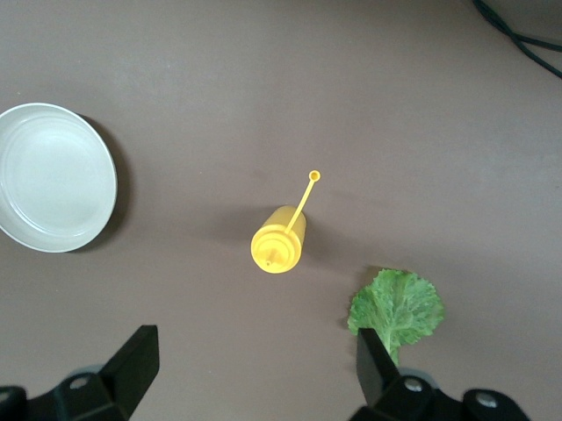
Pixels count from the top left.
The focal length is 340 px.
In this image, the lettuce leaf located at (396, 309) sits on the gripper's right.
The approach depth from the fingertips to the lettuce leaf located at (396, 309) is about 26.5 cm.
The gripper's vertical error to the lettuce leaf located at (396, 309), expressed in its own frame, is 9.8 cm down.
